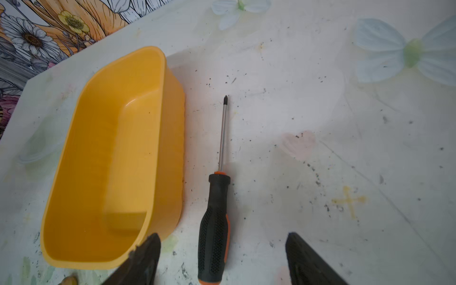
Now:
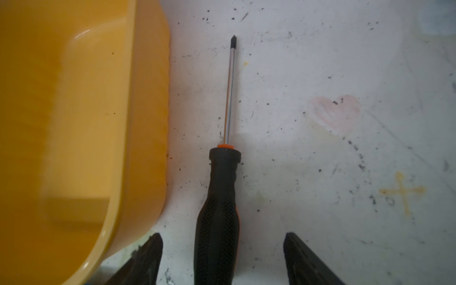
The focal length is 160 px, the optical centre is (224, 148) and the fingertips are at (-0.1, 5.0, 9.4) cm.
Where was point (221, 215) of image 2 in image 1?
[214, 221]
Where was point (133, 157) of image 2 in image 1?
[161, 182]
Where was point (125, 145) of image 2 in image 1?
[157, 175]
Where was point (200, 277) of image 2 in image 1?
[200, 267]
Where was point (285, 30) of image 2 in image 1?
[261, 87]
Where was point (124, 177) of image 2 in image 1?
[156, 193]
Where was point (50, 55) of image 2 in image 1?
[111, 117]
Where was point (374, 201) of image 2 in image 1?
[328, 208]
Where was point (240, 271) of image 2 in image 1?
[232, 264]
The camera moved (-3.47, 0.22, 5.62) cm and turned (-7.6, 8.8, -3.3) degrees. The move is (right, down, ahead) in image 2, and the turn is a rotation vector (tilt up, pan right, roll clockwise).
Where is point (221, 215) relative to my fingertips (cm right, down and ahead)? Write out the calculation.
In image 1: (214, 221)
Lens distortion: small
With the camera's turn undone = (214, 221) rotated by (7.6, -8.8, 3.3) degrees = (186, 197)
Shift in x = 186 − 221 = -35 px
Pixels from centre = 186 − 224 = -38 px
Depth = (focal length × move right − pixels from centre × move ahead) / shift = (160 × (-3.47) − (-38) × 5.62) / (-35) = (-555.2 − (-213.56)) / (-35) = -341.64 / (-35) = 9.8 cm
Right of the camera ≈ -0.1 cm
Down from the camera ≈ 3.8 cm
Offset = (right, down, depth) − fingertips = (-0.1, 3.8, 9.8) − (-0.1, 5.0, 9.4) = (0.0, -1.2, 0.4) cm
If I closed now, would that point be between the fingertips? maybe
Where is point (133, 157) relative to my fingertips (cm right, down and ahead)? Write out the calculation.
In image 1: (161, 182)
Lens distortion: small
With the camera's turn undone = (161, 182) rotated by (7.6, -8.8, 3.3) degrees = (131, 157)
Shift in x = 131 − 133 = -2 px, too small to triangulate
Depth by eye ≈ 8.7 cm
Right of the camera = (x − centre x) × depth / focal length = (133 − 224) × 8.7 / 160 = -4.9 cm
Down from the camera = (y − centre y) × depth / focal length = (157 − 148) × 8.7 / 160 = 0.5 cm
Offset = (right, down, depth) − fingertips = (-4.9, 0.5, 8.7) − (-0.1, 5.0, 9.4) = (-4.8, -4.5, -0.7) cm
If I closed now, would that point be between the fingertips? no
